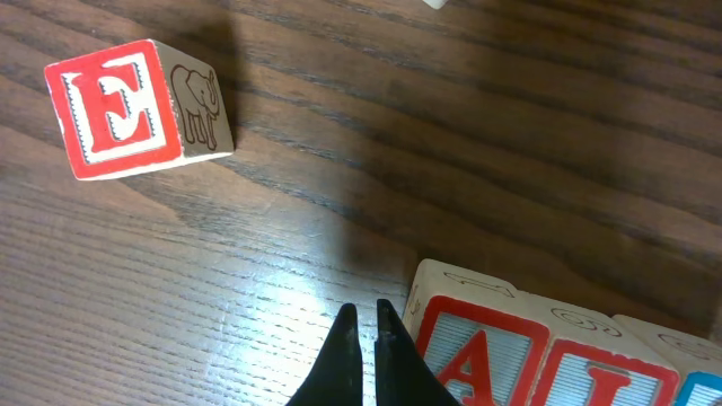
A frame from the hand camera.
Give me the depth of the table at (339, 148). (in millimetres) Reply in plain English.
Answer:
The depth of the table at (339, 148) is 114 mm.
